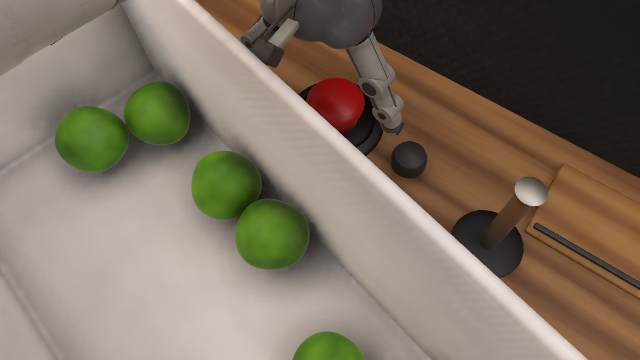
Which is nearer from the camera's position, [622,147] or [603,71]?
[603,71]

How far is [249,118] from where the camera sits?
1.656 ft

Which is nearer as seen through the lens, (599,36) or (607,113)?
(599,36)

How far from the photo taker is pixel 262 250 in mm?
549

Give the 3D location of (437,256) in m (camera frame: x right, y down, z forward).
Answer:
(0.083, 0.054, 0.352)

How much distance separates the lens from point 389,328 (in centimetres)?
57.4

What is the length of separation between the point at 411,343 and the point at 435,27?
933 millimetres

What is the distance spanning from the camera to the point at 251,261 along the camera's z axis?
22.21 inches

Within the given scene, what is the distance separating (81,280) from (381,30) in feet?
3.527

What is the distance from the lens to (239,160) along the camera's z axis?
0.593 metres

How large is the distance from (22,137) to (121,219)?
0.580 ft

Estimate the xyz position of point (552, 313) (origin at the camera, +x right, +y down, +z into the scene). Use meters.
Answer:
(0.275, 0.158, 0.590)

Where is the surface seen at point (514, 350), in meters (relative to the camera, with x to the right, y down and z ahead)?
(0.137, 0.120, 0.352)

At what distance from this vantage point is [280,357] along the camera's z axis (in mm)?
563

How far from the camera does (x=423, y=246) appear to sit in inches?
14.18

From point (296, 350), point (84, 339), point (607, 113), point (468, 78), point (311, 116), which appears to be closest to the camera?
point (311, 116)

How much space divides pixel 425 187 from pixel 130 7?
43.4cm

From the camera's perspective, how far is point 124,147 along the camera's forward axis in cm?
64.9

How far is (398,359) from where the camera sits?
0.559 meters

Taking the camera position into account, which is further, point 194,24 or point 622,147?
point 622,147

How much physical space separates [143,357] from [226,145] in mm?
284

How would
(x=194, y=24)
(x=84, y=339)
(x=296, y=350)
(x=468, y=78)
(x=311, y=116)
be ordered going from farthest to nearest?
(x=468, y=78) → (x=84, y=339) → (x=296, y=350) → (x=194, y=24) → (x=311, y=116)

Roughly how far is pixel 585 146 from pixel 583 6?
415mm
